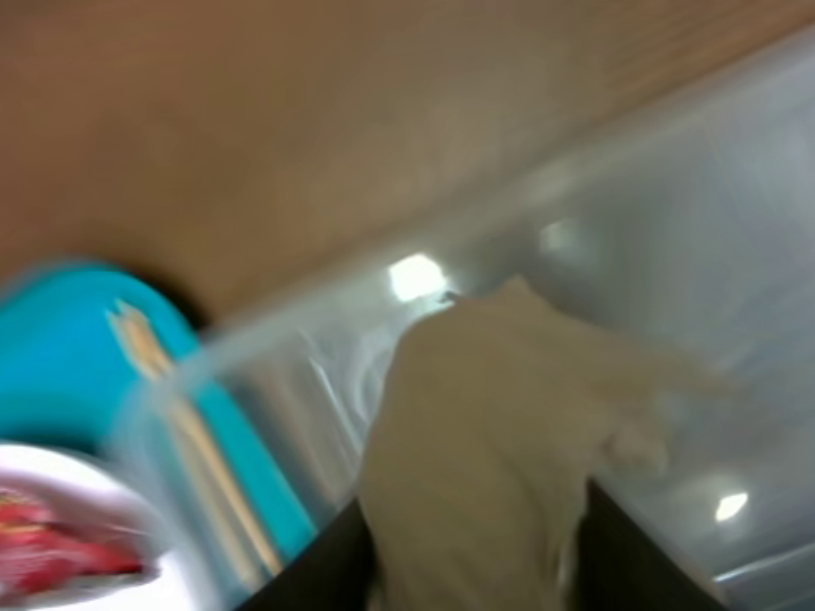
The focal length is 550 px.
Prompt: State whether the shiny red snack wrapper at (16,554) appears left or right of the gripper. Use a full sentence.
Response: For alignment with the shiny red snack wrapper at (16,554), the direction of travel is left.

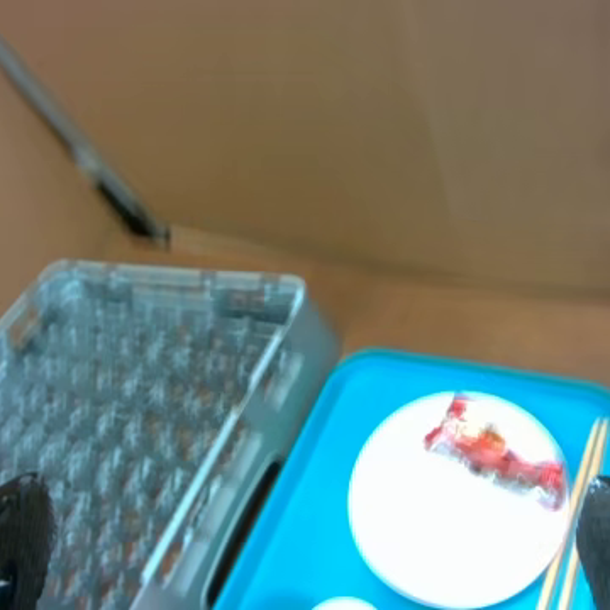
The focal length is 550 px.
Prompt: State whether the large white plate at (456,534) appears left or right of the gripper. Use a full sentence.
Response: For alignment with the large white plate at (456,534), the direction of travel is right.

